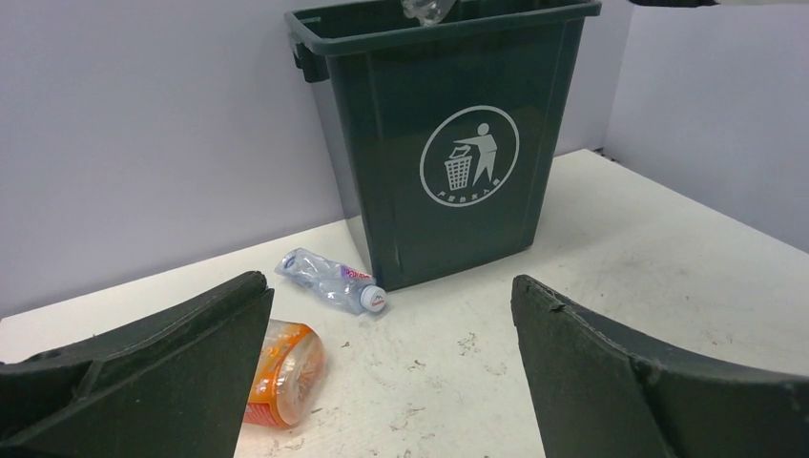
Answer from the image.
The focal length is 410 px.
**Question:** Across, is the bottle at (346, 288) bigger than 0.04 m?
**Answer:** yes

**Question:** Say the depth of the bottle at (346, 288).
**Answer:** 56.1 cm

